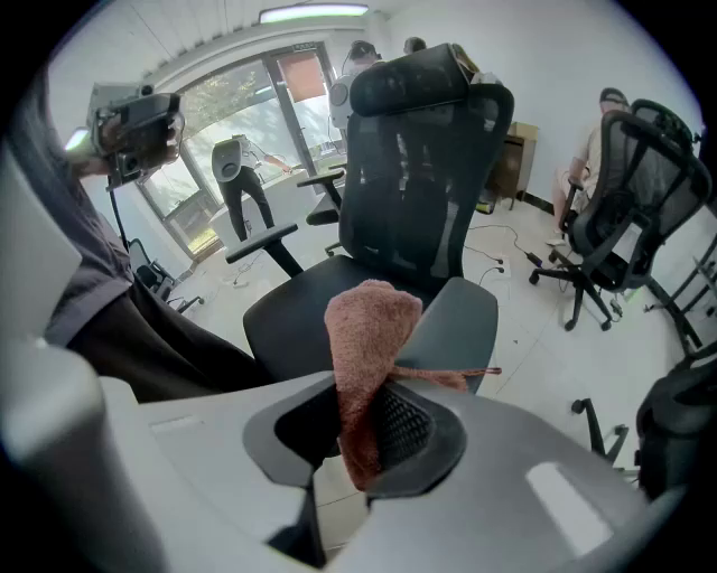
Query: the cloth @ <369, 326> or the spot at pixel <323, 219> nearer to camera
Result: cloth @ <369, 326>
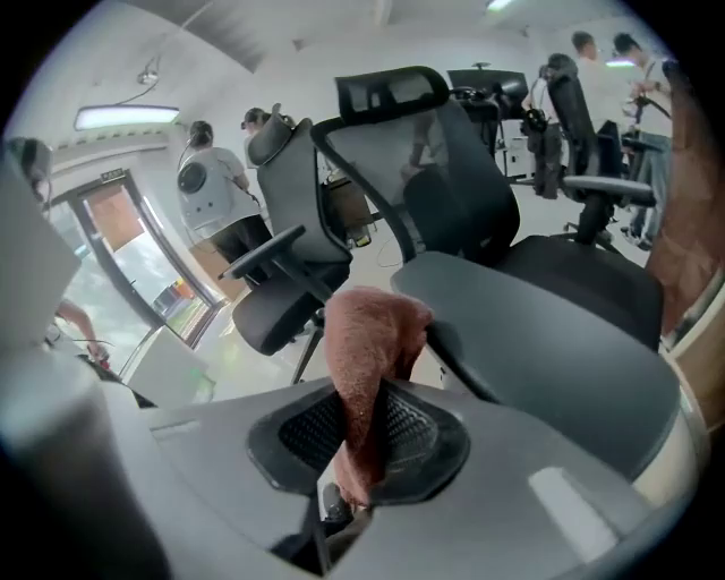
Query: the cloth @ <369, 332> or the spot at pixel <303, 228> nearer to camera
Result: cloth @ <369, 332>
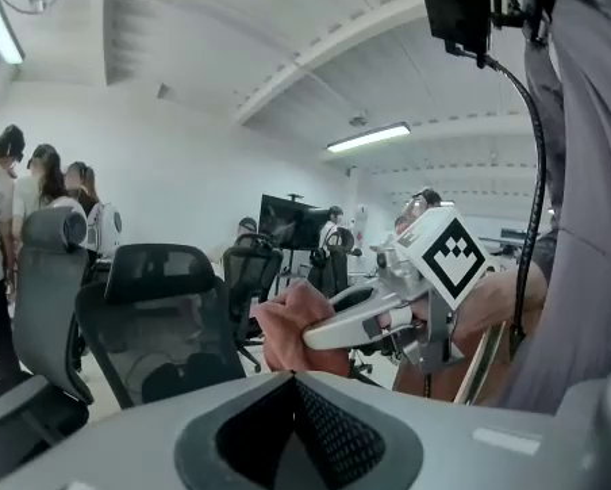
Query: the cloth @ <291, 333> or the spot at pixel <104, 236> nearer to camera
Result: cloth @ <291, 333>
